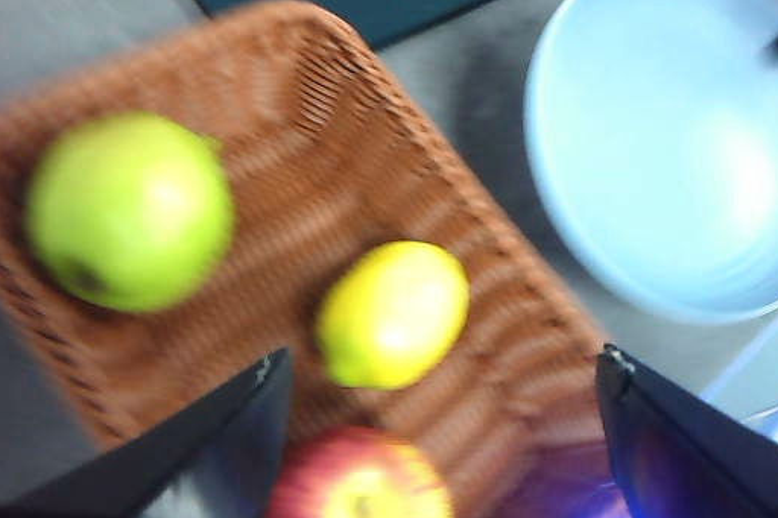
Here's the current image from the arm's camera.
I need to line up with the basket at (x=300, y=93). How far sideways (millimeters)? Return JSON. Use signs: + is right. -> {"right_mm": -78}
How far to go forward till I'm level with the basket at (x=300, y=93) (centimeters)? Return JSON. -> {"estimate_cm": 25.6}
